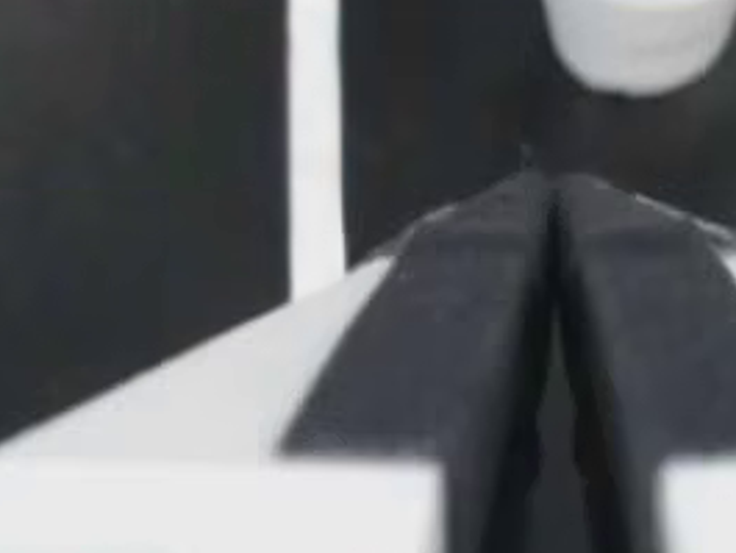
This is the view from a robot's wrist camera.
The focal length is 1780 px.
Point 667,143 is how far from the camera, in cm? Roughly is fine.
29

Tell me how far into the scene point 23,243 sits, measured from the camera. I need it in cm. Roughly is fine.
29

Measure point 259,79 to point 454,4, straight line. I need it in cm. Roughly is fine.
4

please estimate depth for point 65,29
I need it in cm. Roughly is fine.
31

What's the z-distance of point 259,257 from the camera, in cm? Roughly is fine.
28

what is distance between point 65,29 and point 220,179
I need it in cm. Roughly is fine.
4

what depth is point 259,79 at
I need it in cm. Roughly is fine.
30

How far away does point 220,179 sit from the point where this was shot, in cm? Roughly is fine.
29

